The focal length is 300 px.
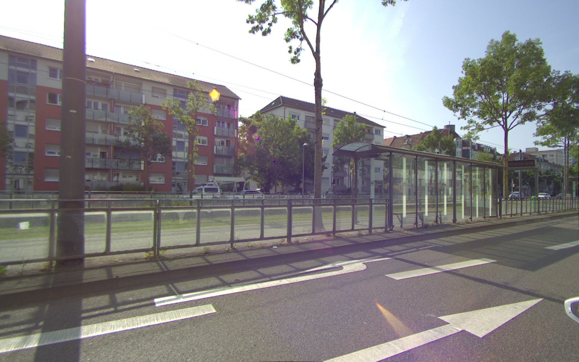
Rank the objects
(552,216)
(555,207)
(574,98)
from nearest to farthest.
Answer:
(574,98), (552,216), (555,207)

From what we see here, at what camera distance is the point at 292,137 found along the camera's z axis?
110 feet

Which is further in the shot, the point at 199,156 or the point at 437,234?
the point at 199,156

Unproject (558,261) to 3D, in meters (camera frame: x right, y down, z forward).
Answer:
(5.49, 1.55, 6.12)

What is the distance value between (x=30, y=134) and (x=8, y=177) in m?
5.00

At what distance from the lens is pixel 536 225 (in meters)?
11.8

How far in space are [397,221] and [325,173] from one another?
45.9 metres

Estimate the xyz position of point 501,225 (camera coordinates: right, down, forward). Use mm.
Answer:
(8154, 1583, 11572)

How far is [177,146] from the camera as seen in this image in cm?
4237

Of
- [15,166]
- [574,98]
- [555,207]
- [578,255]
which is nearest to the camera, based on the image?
[578,255]

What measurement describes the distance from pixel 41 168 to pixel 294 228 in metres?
35.0

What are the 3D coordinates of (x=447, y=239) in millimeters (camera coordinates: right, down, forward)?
(4328, 1492, 8274)

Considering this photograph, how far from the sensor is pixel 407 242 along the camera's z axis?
301 inches

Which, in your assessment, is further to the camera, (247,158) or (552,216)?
(247,158)

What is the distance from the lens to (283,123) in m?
35.0

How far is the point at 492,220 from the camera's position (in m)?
12.1

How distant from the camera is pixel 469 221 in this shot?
37.5 feet

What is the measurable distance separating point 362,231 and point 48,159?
36.5 metres

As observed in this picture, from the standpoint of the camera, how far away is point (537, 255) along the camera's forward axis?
6705 mm

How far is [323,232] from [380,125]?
6201 cm

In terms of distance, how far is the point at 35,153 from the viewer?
3088cm

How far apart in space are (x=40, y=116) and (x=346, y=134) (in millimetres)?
31695

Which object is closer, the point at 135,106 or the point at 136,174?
the point at 135,106
